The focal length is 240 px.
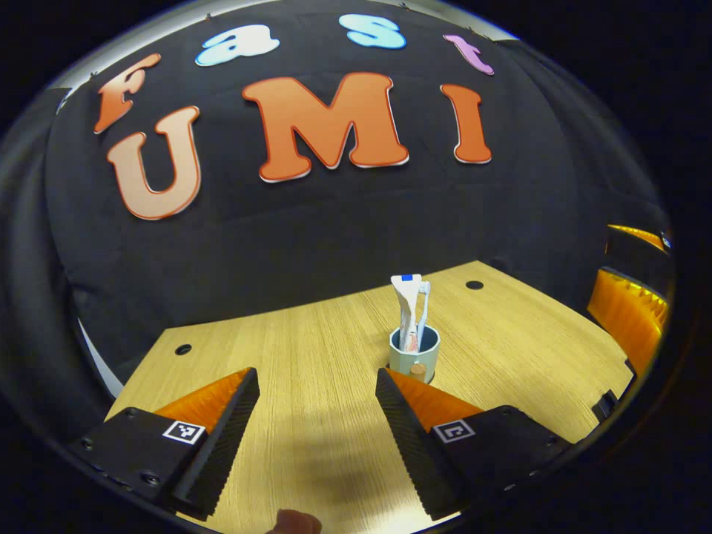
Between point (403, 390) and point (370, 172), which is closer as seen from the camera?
point (403, 390)

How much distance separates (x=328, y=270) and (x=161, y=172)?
0.489 meters

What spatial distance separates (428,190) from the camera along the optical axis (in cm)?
56.7

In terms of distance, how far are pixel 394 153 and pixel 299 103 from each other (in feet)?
0.823

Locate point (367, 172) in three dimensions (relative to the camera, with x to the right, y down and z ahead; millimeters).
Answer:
(33, -244, 504)

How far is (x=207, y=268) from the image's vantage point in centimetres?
48.7

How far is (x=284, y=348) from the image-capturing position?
0.439 meters

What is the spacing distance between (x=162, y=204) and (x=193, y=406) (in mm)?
525

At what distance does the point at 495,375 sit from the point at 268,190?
0.584 metres

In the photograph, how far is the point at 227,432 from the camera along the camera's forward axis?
0.061 m

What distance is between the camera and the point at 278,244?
0.523 m

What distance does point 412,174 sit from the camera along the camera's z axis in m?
0.535

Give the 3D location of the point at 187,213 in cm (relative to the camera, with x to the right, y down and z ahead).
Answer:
(-36.4, -14.1, 41.2)

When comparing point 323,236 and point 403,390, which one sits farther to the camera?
point 323,236

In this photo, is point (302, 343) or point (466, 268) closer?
point (302, 343)

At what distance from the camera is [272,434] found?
238mm

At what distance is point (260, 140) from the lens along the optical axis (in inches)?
15.92

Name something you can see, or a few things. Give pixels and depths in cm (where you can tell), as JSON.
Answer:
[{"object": "pale cup", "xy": [413, 357]}, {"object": "white toothpaste tube", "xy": [407, 300]}, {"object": "wooden desktop", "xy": [301, 355], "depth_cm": 41.7}]
